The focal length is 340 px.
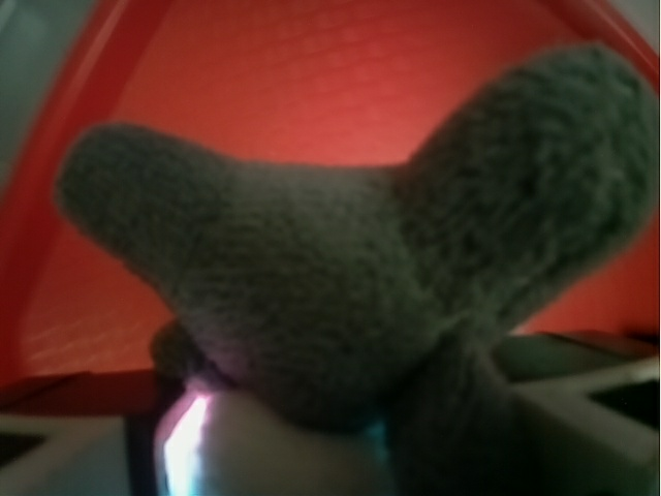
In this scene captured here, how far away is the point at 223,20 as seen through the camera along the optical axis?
0.131 metres

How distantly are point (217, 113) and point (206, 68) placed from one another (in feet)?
0.060

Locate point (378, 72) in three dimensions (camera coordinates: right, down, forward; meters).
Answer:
(0.026, -0.073, 0.135)

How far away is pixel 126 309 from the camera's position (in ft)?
0.457

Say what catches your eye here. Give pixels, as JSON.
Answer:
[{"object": "gray animal", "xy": [310, 279]}]

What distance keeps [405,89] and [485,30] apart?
4.6 cm

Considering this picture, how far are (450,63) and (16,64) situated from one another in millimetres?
187

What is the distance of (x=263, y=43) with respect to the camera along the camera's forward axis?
0.133 meters

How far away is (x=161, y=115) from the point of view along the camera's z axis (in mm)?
134

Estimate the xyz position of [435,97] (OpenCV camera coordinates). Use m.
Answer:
(0.050, -0.064, 0.138)

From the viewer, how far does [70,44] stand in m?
0.130

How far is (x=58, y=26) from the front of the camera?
0.129 metres

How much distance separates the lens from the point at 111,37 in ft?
0.424

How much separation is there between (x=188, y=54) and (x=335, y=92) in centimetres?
6.1

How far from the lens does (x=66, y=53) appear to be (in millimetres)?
130
